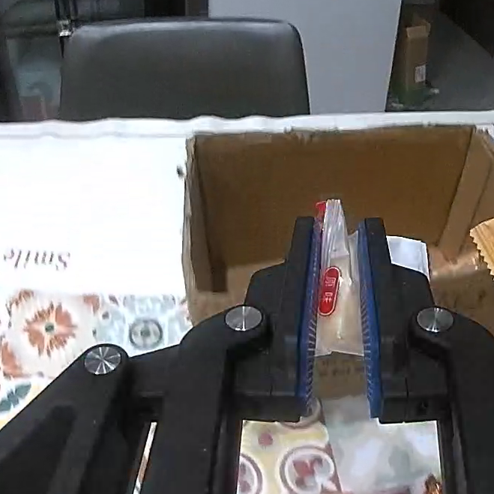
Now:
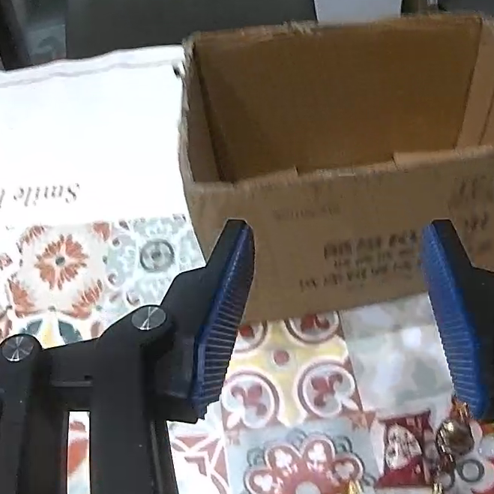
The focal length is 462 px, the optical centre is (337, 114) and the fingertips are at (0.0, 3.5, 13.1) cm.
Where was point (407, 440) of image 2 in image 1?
out of view
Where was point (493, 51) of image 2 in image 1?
[480, 160]
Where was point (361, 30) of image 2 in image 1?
[354, 137]
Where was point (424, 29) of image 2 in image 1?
[415, 139]
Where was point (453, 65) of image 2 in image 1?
[440, 174]
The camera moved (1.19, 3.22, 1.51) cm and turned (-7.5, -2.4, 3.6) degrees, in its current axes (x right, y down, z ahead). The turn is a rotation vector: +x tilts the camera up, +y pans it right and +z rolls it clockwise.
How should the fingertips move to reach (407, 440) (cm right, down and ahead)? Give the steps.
Same point in image 1: out of view, so can't triangulate
Estimated depth: about 22.1 cm
Right of the camera: about 4.1 cm
Down from the camera: about 19.2 cm
Offset = (right, down, depth) - fingertips = (4.1, 19.2, 22.1) - (0.0, 3.5, 13.1) = (4.1, 15.7, 9.0) cm
Would closing now pinch that exact spot? no
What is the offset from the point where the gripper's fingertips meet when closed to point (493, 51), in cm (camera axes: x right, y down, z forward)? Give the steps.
Same point in image 1: (480, 160)
Lens distortion: too large to triangulate
Estimated depth: about 34.4 cm
Right of the camera: about 12.2 cm
Down from the camera: about -5.0 cm
Offset = (right, down, depth) - fingertips = (12.2, -5.0, 34.4) - (0.0, 3.5, 13.1) = (12.2, -8.5, 21.3) cm
Would closing now pinch that exact spot? no
